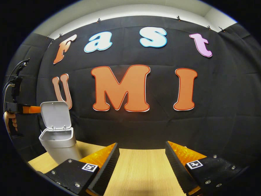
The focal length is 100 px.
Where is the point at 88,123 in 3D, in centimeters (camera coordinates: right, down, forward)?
(-33.4, 21.4, 65.4)

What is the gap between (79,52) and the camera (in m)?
0.587

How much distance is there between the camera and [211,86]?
1.672 ft

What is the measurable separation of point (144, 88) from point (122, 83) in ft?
0.457

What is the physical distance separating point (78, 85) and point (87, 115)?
262mm

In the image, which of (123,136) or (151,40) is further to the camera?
(123,136)

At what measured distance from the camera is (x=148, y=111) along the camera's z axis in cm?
59.4

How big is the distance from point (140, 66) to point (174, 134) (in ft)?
1.969

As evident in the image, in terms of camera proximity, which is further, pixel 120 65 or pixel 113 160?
pixel 120 65

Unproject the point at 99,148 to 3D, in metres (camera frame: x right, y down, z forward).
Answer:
(-0.275, 0.477, 0.651)

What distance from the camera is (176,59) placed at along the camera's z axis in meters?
0.521

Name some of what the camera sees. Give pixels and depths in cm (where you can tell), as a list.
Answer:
- wooden table [141, 173]: 36.5 cm
- white desktop bin [59, 147]

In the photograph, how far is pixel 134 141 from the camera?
639mm

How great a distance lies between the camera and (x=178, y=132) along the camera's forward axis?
23.32 inches

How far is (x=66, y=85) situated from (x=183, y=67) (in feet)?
2.746

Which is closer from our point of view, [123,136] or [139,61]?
[139,61]

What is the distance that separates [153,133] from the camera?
0.614 meters

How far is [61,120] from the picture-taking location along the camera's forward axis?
0.470 m
